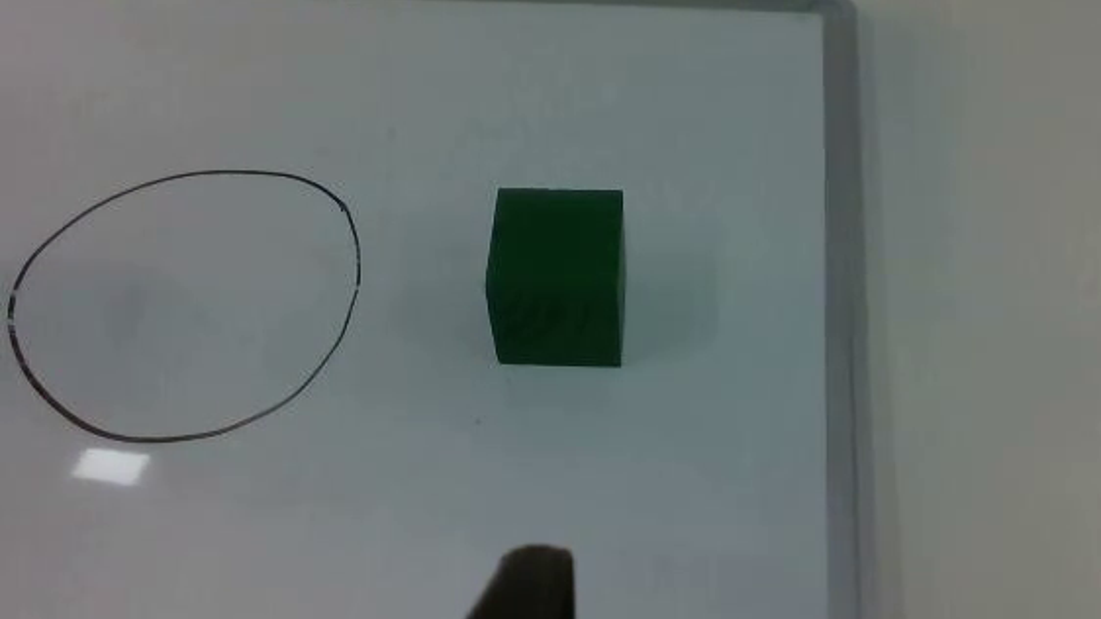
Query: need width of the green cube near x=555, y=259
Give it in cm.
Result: 5.0
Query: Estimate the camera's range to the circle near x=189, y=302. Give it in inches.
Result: 19.6
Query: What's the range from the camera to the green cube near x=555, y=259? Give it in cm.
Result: 43.4
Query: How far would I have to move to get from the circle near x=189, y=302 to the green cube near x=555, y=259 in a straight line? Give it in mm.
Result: 168
